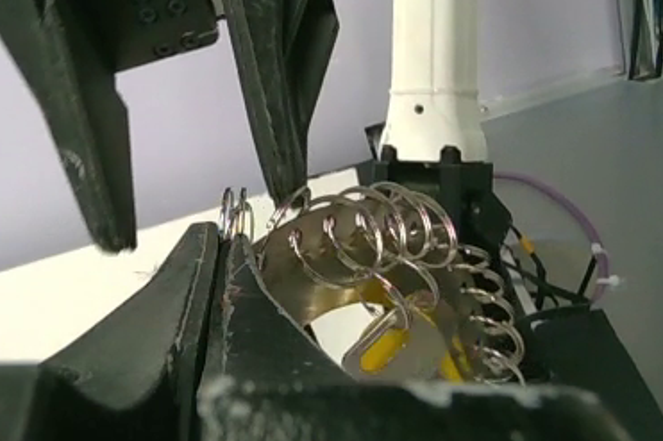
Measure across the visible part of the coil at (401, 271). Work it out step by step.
Actual size ≈ 3.7 cm
Edge pixels: (385, 323), (427, 196)
Apparent size = √((427 − 385)² + (323 − 196)²) = 134 px
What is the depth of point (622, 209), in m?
0.60
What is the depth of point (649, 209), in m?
0.58
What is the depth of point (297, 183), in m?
0.18
